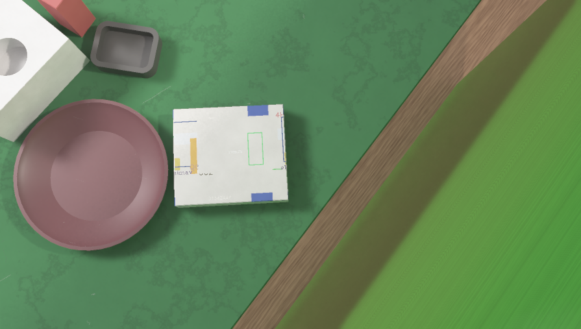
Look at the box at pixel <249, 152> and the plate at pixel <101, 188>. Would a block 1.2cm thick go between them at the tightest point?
no
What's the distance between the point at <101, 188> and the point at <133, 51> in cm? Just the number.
17.3
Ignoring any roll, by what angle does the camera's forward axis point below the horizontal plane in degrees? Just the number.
80
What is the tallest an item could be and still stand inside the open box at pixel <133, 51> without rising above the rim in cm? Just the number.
1.4
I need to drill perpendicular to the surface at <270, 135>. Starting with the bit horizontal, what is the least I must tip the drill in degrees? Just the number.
90
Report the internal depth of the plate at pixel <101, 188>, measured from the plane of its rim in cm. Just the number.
1.8
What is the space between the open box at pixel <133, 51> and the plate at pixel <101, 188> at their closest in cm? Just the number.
4.0
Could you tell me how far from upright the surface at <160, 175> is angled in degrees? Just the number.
53
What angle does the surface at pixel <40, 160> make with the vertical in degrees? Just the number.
62
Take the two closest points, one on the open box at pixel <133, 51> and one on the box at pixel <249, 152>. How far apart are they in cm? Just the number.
5.9
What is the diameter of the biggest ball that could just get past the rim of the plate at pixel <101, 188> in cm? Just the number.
17.0
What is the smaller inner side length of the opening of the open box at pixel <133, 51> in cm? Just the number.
4.6
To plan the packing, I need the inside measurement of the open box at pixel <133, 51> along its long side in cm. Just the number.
6.4
